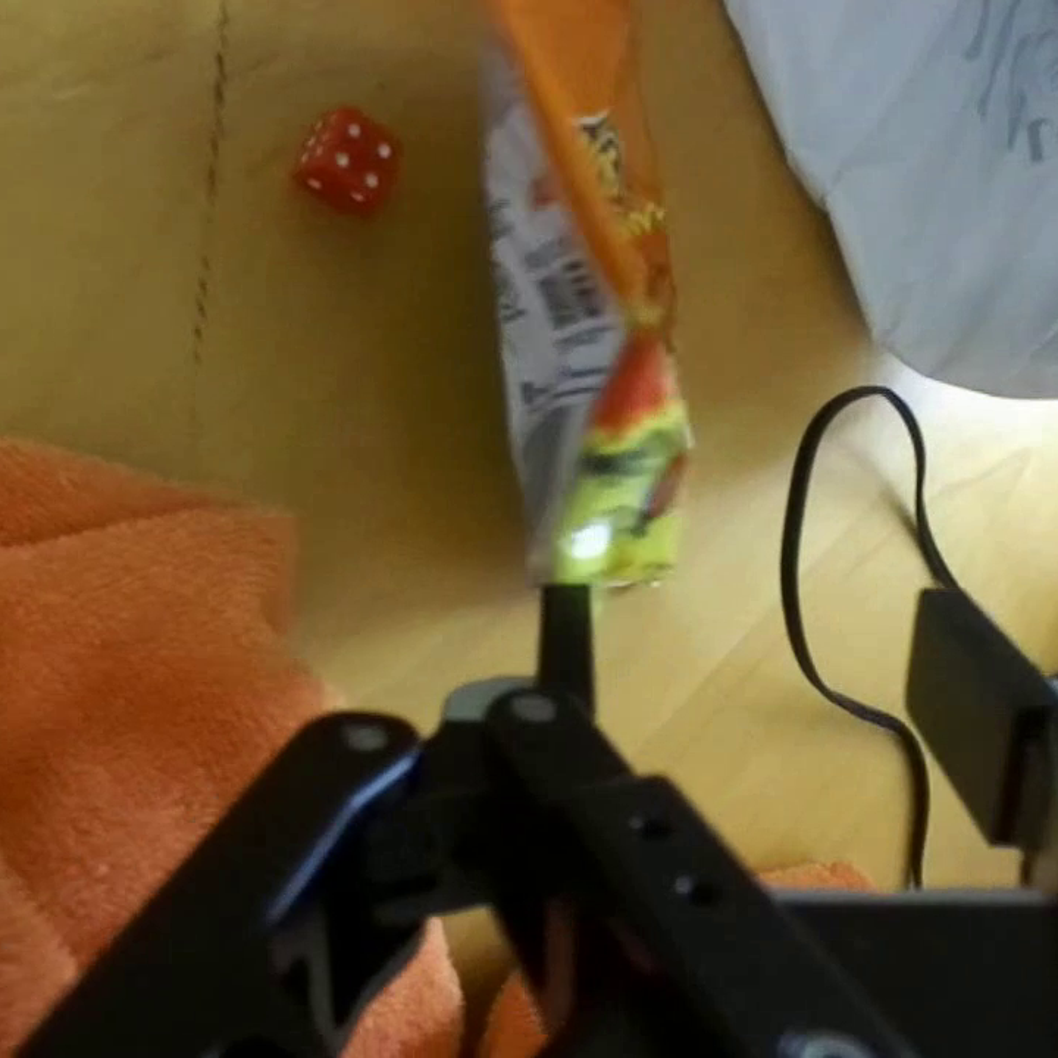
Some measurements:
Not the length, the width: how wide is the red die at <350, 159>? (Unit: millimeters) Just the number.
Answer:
19
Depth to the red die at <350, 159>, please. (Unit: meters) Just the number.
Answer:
0.218
